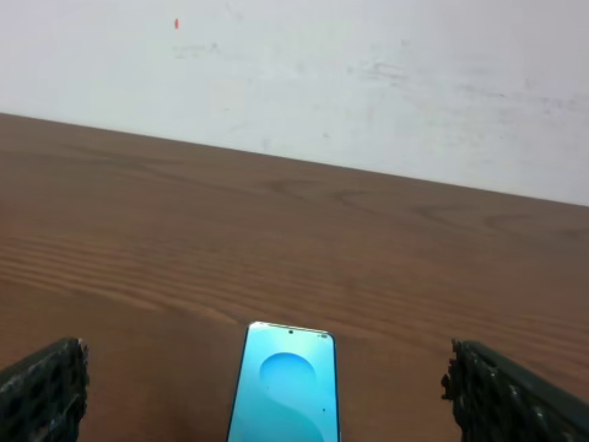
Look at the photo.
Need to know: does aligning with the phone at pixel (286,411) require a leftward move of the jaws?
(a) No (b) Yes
a
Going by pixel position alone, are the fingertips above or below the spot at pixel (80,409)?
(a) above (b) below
a
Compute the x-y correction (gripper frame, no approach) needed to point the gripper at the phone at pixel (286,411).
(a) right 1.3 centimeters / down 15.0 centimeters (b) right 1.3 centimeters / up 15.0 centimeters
a
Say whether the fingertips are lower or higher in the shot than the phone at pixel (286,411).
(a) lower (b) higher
b
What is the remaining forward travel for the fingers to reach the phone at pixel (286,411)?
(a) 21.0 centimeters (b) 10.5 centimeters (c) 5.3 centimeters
b
